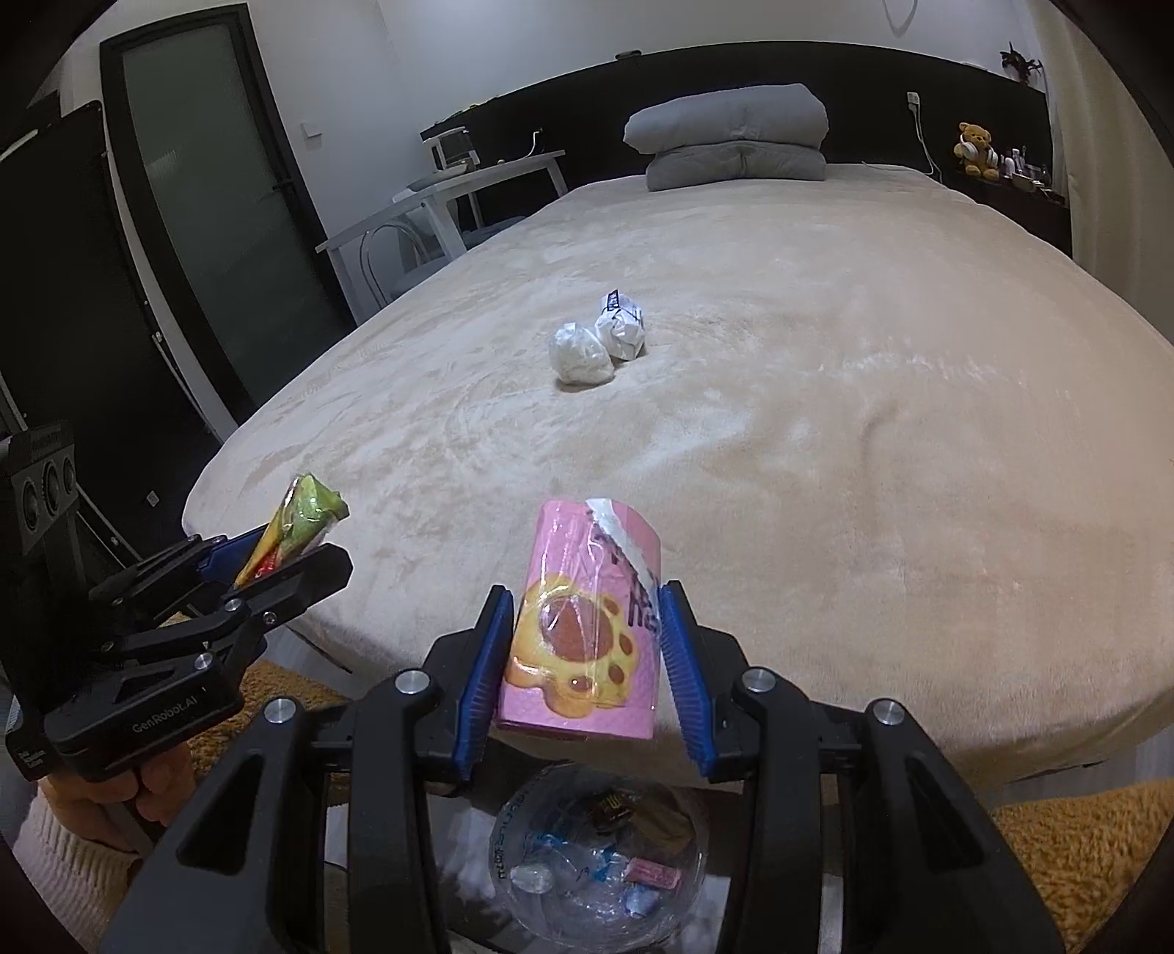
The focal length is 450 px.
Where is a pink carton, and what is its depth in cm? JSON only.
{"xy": [585, 654], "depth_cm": 9.8}
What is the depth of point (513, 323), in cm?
50.4
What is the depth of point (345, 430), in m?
0.413
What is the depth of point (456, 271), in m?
0.876
